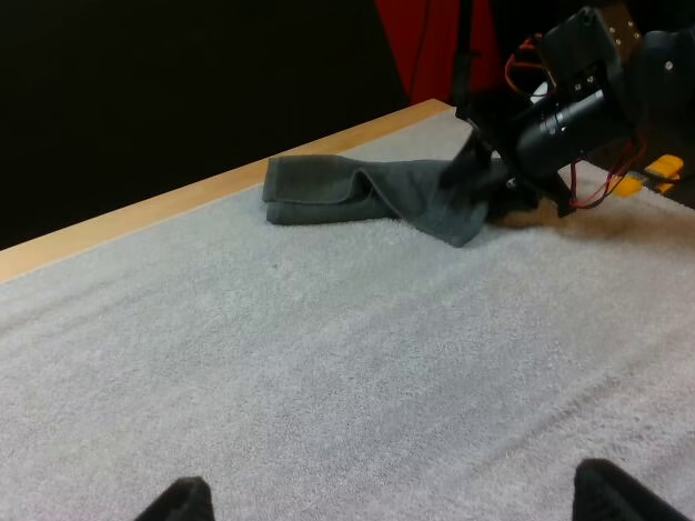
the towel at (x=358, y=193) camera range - 26 in.
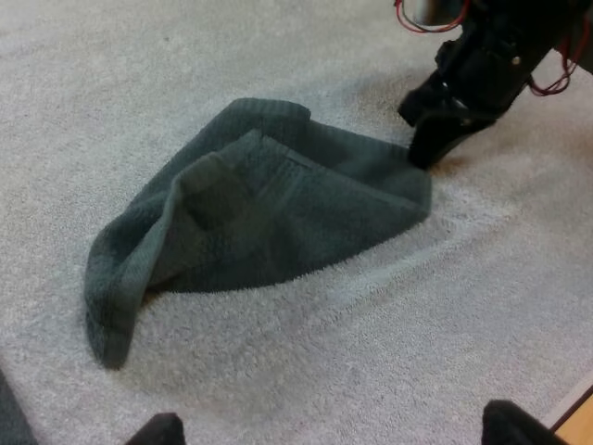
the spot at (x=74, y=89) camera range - 19 in.
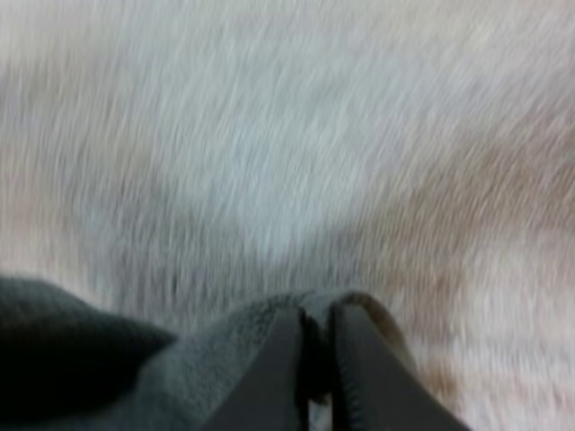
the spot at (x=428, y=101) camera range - 9 in.
